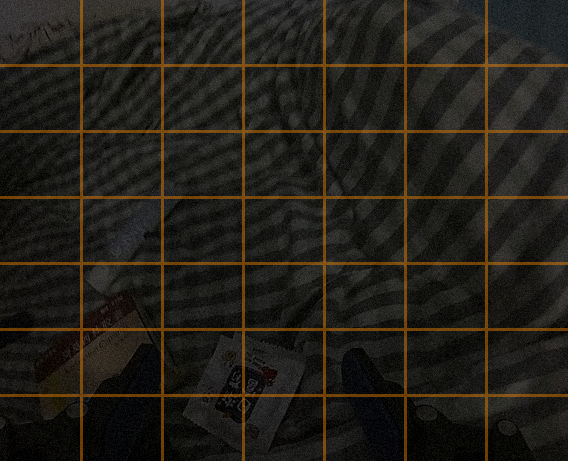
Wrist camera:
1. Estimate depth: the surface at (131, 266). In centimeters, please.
22.1
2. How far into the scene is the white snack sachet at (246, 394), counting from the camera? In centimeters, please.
15.2
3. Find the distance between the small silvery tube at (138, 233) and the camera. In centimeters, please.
23.2
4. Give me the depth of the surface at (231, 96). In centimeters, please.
26.6
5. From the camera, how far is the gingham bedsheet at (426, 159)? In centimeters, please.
13.3
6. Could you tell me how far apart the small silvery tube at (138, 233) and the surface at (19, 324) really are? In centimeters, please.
12.1
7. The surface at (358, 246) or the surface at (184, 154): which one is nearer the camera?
surface at (358, 246)
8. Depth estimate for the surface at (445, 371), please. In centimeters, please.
13.1
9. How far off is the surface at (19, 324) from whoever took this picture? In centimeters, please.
14.1
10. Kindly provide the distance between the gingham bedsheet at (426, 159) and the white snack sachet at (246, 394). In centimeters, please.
15.4
